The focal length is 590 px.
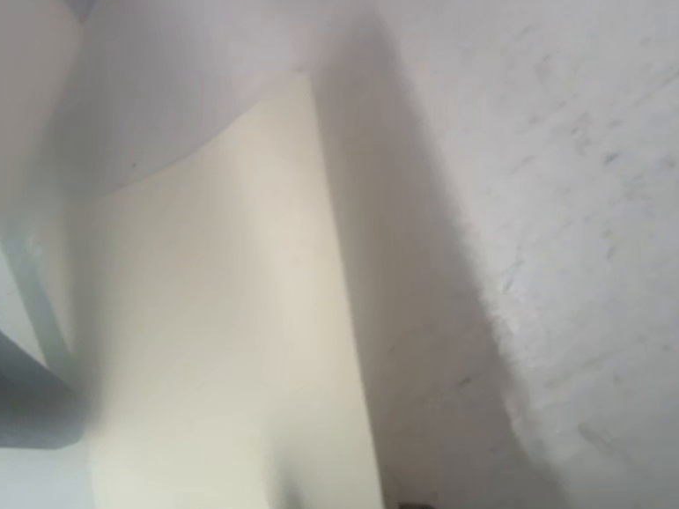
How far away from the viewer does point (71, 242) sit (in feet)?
0.42

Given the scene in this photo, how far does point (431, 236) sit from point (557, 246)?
1.6 cm

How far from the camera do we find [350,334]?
0.10 metres

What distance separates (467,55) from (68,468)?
12.7cm

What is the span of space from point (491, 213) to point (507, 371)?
0.067 feet

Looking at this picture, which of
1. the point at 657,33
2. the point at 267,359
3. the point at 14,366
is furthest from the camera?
the point at 14,366

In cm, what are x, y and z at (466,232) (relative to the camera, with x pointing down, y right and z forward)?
(-0.3, 1.7, 8.8)

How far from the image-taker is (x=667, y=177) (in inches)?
3.00

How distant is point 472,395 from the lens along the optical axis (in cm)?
9.2

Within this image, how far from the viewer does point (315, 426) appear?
4.14 inches

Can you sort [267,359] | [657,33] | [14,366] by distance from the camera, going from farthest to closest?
1. [14,366]
2. [267,359]
3. [657,33]

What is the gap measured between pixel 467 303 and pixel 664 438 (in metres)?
0.03

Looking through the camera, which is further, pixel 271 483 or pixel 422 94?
pixel 271 483

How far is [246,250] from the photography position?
0.11 m

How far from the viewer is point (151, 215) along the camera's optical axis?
11.5 centimetres

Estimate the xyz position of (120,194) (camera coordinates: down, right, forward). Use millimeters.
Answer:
(-12, -46, 118)

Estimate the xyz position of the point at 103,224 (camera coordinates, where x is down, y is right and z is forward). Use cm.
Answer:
(-0.6, -5.1, 12.2)

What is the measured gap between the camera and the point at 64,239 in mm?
129

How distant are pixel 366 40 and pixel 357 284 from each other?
0.04 meters

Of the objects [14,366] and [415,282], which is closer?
[415,282]

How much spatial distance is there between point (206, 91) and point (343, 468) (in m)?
0.07

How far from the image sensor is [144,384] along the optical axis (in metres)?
0.12

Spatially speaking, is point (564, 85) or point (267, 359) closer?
point (564, 85)
